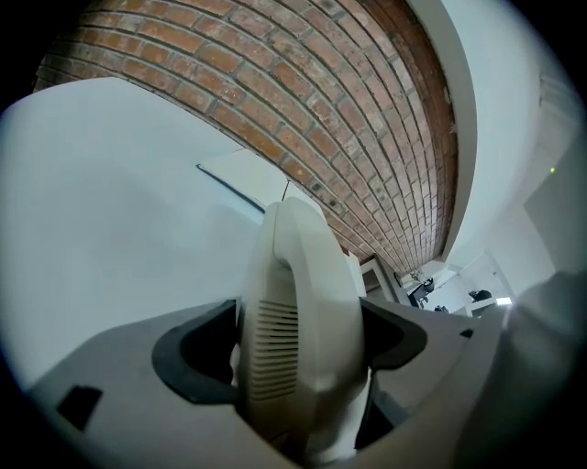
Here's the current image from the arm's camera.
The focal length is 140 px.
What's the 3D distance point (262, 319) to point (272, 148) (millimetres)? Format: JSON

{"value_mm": 418}

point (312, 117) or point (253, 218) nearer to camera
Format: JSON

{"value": "point (253, 218)"}

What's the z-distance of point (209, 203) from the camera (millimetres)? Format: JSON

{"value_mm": 149}

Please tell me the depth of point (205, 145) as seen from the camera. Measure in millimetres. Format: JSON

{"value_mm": 212}

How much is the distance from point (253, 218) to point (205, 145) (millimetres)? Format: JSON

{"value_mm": 187}

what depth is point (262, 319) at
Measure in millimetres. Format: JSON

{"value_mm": 82}

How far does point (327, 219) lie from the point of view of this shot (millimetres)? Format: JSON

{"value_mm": 610}

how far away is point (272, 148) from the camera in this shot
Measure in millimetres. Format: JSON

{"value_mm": 365}

